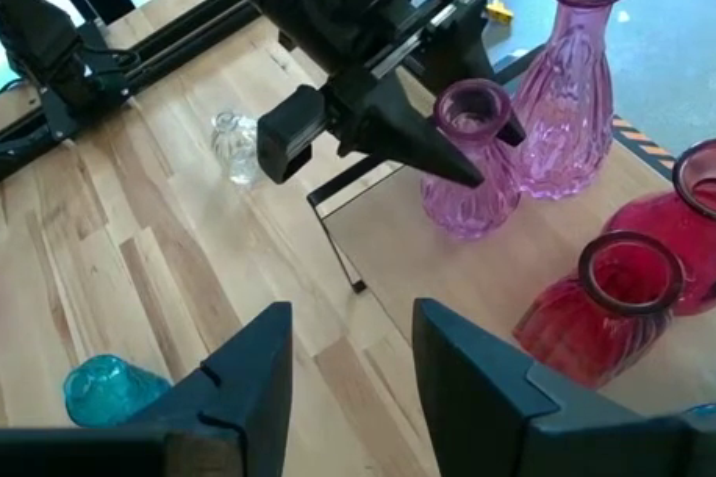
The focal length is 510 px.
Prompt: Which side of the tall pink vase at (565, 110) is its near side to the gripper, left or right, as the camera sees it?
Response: left

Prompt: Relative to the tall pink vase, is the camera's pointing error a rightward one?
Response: no

